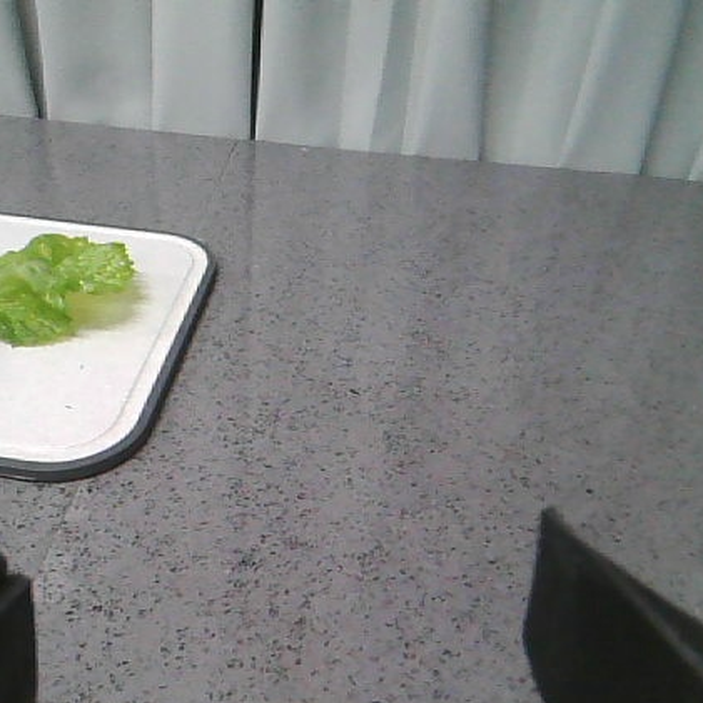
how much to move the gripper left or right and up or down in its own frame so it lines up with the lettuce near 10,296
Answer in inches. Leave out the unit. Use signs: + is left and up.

5.8, -1.9

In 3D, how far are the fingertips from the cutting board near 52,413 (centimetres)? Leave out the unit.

31.3

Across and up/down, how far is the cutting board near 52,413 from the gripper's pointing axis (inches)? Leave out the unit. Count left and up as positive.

4.3, -3.5

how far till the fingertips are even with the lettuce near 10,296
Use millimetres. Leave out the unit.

356

